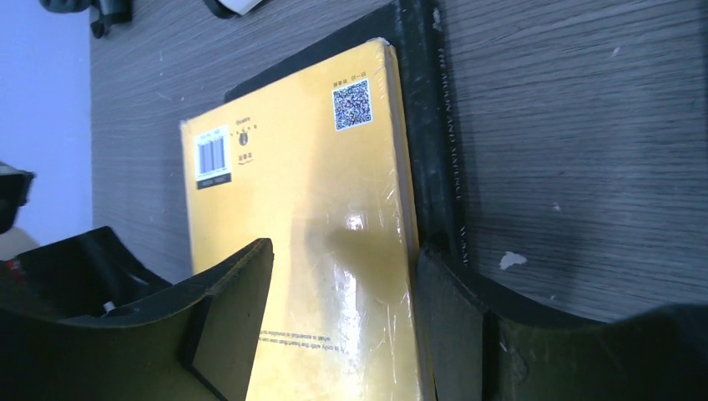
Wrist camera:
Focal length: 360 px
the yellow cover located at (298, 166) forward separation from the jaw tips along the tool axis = 4.1 centimetres
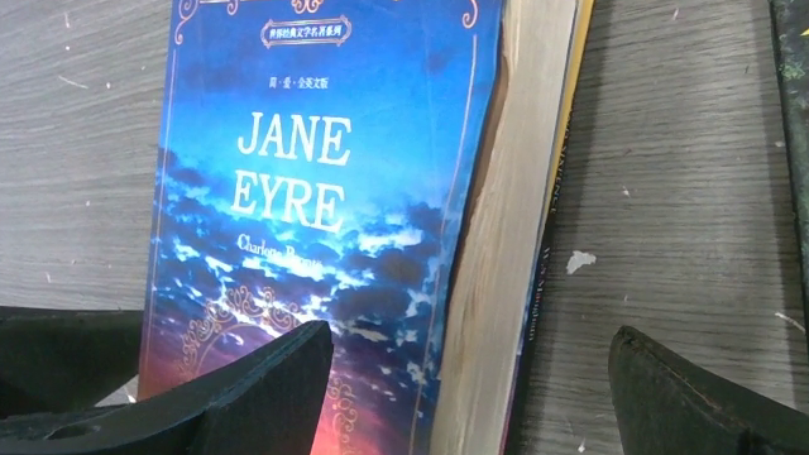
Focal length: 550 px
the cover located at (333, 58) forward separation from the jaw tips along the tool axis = 6.2 centimetres
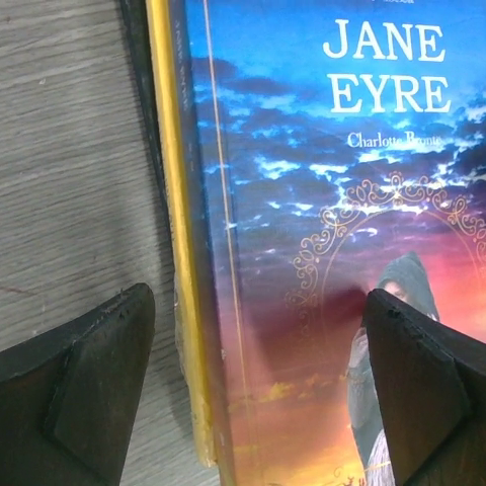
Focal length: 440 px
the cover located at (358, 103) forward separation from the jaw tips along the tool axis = 5.3 centimetres
